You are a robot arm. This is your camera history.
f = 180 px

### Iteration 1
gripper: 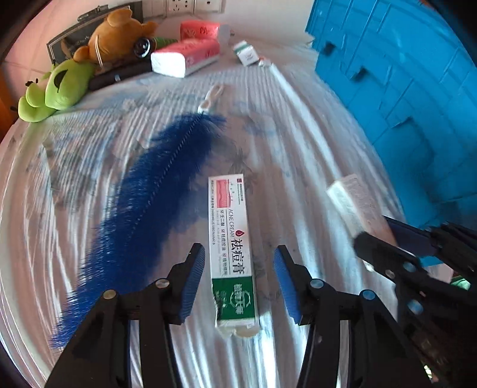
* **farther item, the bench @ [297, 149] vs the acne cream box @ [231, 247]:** bench

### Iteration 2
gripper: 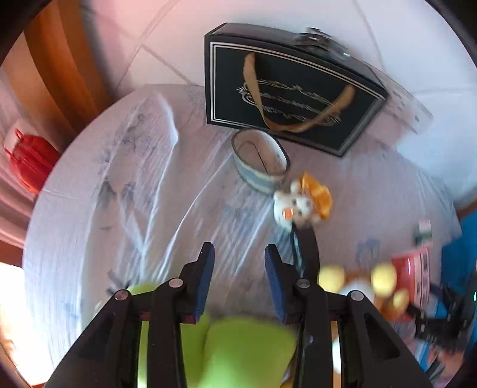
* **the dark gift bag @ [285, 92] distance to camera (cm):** 21.5

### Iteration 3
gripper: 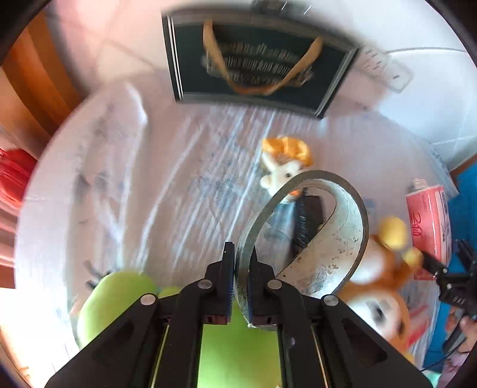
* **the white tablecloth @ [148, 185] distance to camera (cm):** 21.9
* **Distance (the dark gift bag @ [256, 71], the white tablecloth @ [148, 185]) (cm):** 22.8
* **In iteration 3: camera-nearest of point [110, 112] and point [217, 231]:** point [217, 231]
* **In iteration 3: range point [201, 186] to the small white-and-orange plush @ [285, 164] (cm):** 10.6
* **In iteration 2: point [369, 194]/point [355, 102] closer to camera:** point [355, 102]
